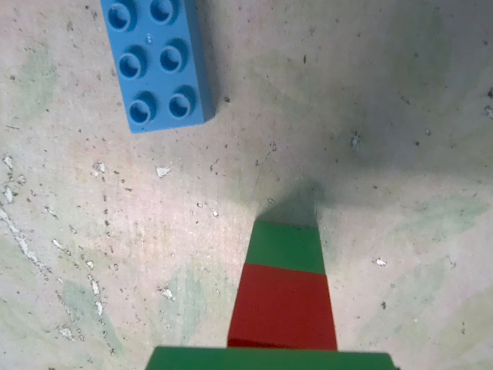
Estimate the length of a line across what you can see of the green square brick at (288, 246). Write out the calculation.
Actual span ≈ 3.1 cm
Edges: (249, 241), (322, 251)
Span in the image = √((322 − 249)² + (251 − 241)²) = 74 px
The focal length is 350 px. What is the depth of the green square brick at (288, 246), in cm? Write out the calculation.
Depth = focal length × actual span ÷ span in the image = 350 × 3.1 ÷ 74 = 14.7 cm
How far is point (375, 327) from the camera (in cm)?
18.2
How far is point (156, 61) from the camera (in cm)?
13.8
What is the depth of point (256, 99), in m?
0.157
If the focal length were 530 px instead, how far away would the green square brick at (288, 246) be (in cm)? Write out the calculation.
Depth = focal length × actual span ÷ span in the image = 530 × 3.1 ÷ 74 = 22.2 cm
